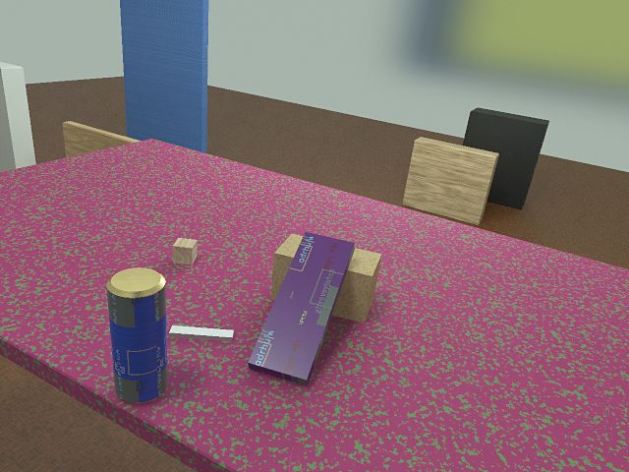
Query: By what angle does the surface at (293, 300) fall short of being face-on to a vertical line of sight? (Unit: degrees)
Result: 26
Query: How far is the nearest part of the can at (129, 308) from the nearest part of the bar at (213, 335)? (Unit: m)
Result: 0.065
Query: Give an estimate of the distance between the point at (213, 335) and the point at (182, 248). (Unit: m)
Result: 0.201
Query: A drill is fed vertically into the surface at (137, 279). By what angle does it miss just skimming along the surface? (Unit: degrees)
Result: 90
